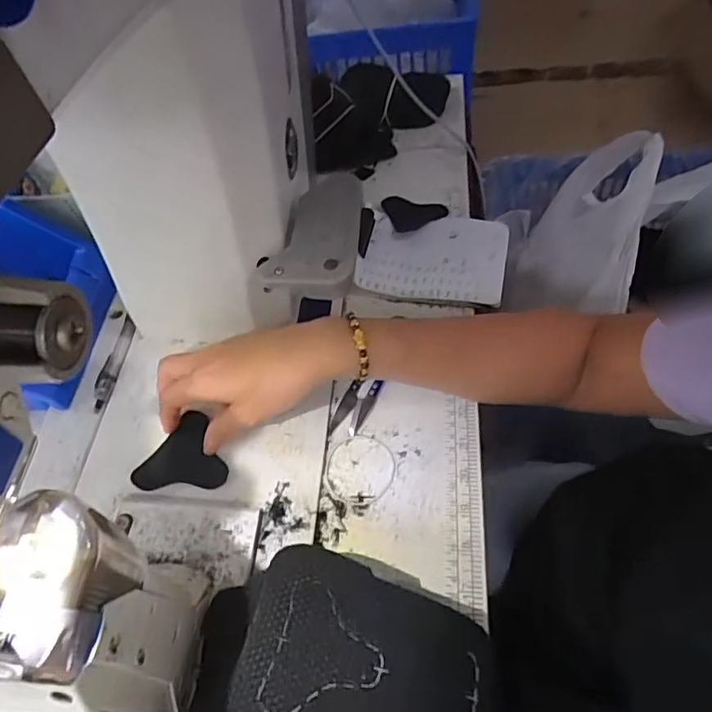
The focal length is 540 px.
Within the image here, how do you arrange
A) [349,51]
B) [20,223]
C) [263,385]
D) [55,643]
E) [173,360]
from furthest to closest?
[349,51] > [20,223] > [173,360] > [263,385] > [55,643]

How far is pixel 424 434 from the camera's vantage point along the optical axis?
0.41 metres

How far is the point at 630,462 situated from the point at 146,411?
384mm

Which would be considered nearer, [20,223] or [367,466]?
[367,466]

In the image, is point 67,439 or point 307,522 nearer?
point 307,522

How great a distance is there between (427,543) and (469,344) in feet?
0.46

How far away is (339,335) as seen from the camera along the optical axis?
36.2cm

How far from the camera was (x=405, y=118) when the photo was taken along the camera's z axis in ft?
2.02

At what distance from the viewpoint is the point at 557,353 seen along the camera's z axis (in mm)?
394

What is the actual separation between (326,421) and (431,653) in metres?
0.19

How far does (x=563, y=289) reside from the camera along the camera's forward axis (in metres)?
0.51

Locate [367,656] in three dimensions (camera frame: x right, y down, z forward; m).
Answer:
(0.006, 0.159, 0.287)

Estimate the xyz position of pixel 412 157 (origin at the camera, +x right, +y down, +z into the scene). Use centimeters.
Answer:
(6.2, -21.5, 58.5)

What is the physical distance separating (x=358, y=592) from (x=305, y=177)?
36.9cm

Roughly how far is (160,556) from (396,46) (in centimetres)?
110.5

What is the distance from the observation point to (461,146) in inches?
22.61

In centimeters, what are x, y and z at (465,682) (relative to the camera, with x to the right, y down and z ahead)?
(5.7, 16.9, 28.0)

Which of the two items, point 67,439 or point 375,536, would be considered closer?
point 375,536

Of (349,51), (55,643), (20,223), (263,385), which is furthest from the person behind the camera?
(349,51)

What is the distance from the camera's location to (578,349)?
39.4 cm

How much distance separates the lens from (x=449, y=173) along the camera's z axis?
0.56m

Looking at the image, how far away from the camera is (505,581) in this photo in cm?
48.8

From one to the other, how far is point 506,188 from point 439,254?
354 mm
